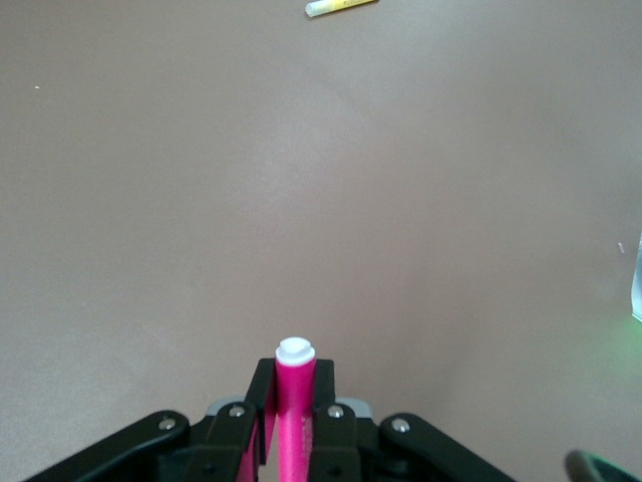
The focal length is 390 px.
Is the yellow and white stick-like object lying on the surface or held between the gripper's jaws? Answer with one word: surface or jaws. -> Surface
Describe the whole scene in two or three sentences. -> A black gripper with silver screws holds a bright pink, pen-like cylinder with a white end above a plain greyish-brown surface. A yellow and white stick-like object lies at the top edge, and part of a pale, shiny object shows at the right edge. The rest of the surface is mostly empty apart from a few tiny white specks.
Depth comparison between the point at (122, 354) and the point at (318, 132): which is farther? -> The point at (318, 132) is further away.
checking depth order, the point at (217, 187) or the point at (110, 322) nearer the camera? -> The point at (110, 322) is nearer the lens.
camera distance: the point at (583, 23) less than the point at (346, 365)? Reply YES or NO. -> NO
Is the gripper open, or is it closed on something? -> The gripper is closed on an object held between its jaws.
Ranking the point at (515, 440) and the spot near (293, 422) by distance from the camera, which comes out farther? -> The point at (515, 440) sits farther back.
